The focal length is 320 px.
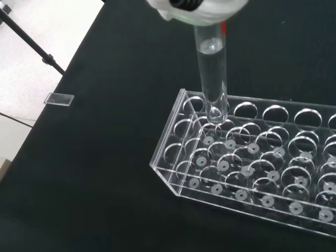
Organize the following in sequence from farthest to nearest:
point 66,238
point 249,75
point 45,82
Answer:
point 45,82
point 249,75
point 66,238

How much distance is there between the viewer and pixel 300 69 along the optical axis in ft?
1.174

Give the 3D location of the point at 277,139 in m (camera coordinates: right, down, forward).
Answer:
(0.105, 0.013, 0.314)

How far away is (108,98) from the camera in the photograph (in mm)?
431

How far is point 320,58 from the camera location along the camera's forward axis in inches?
14.07

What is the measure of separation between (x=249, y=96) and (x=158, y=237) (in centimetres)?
18.0

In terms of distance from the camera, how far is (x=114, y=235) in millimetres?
325

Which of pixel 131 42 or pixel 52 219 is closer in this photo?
pixel 52 219

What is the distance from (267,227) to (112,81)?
0.278m

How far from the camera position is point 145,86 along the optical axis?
420 mm

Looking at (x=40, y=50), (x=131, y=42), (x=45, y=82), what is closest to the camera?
(x=131, y=42)

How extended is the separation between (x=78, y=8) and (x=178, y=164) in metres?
1.955

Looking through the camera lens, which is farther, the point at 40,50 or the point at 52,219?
the point at 40,50

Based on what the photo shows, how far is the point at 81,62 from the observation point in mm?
491

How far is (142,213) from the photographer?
1.076 feet

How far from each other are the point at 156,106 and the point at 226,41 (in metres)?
0.126

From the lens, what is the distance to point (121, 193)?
348mm

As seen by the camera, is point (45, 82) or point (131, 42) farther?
point (45, 82)

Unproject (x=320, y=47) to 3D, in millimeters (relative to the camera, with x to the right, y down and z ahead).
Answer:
(170, -90, 365)

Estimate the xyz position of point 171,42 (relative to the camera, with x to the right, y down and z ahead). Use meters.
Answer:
(0.002, -0.117, 0.448)

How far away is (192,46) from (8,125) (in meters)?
1.531

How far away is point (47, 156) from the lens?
411mm

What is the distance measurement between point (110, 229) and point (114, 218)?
0.036 feet
